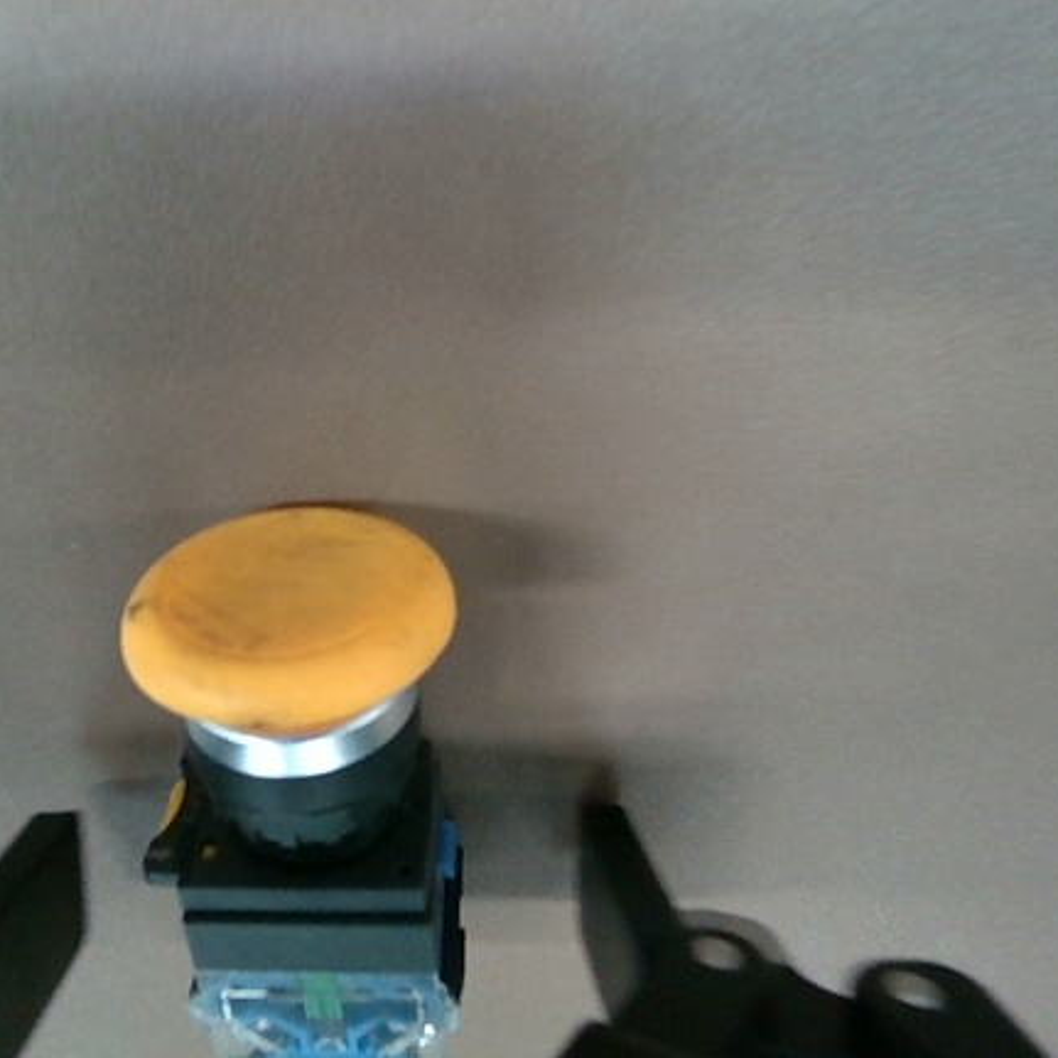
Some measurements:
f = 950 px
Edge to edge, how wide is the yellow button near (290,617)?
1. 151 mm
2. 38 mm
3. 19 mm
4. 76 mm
2
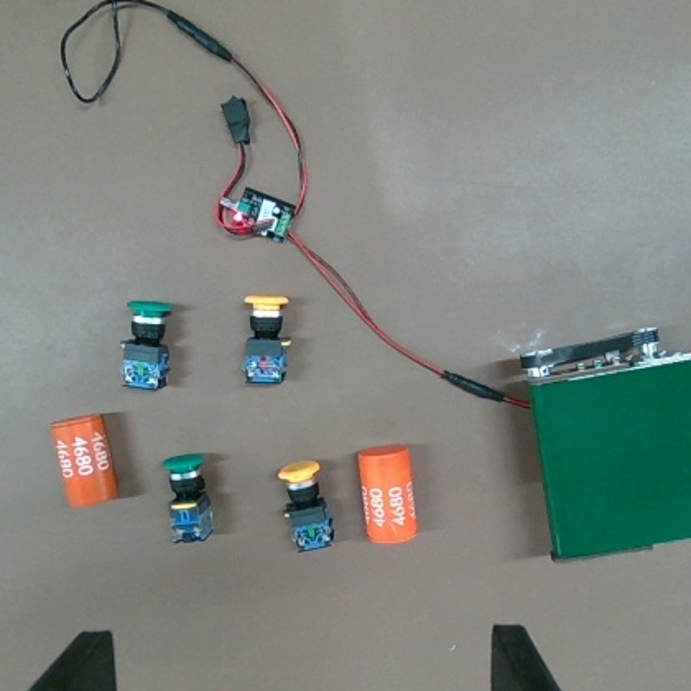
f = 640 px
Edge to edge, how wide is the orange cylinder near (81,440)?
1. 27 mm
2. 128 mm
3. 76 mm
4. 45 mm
4
